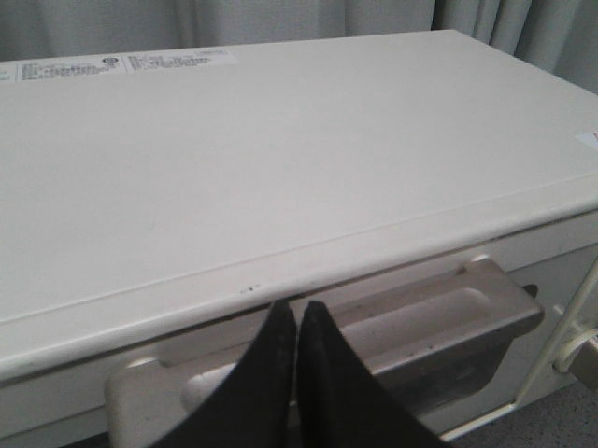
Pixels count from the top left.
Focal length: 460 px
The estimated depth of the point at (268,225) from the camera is 153 millimeters.
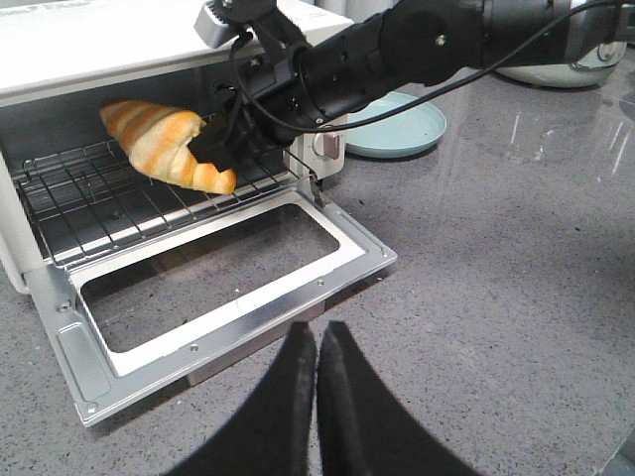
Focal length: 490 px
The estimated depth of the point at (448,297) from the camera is 461 millimeters.
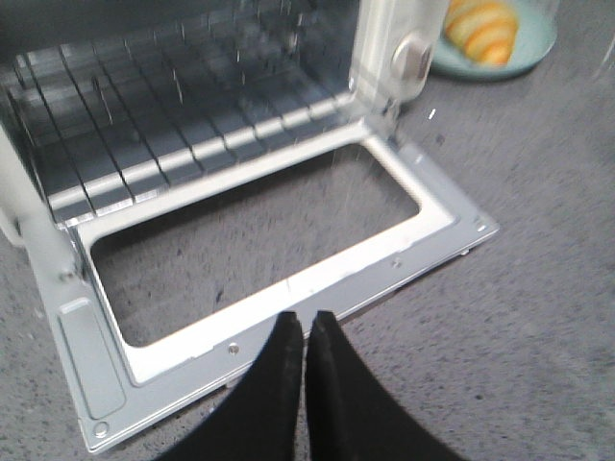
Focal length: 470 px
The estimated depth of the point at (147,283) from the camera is 333 millimeters.
